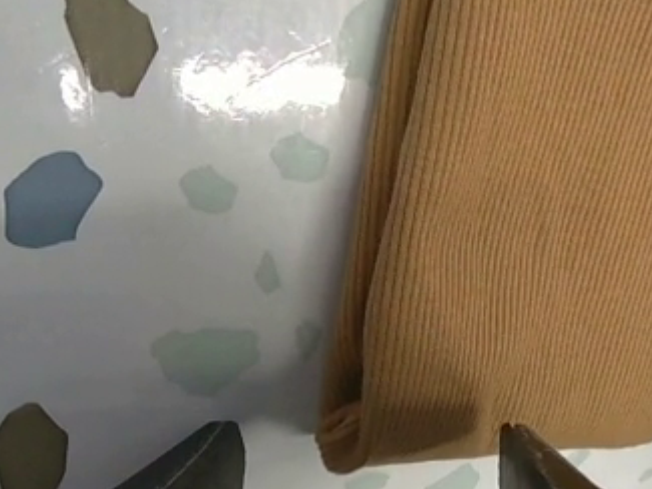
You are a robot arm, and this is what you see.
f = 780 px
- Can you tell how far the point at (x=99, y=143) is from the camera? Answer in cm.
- Approximately 11.9 cm.
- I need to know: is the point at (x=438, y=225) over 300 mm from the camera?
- No.
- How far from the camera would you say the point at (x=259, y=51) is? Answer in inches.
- Approximately 4.9 in.
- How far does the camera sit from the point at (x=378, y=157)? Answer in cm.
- Approximately 13.8 cm.
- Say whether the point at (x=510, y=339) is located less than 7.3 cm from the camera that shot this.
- No.
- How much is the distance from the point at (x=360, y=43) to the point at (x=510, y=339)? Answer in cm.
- Approximately 6.7 cm.
